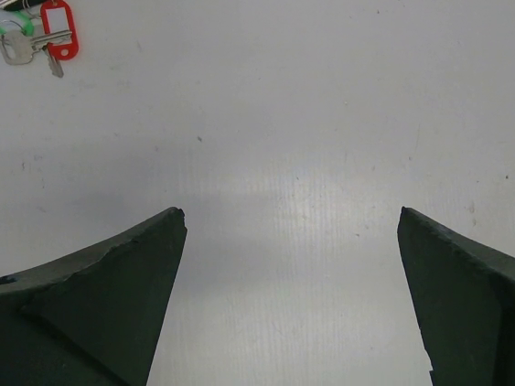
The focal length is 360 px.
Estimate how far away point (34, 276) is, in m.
0.074
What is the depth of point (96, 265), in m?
0.084
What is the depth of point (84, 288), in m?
0.078
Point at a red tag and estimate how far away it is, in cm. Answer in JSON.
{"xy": [55, 11], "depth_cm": 27.9}
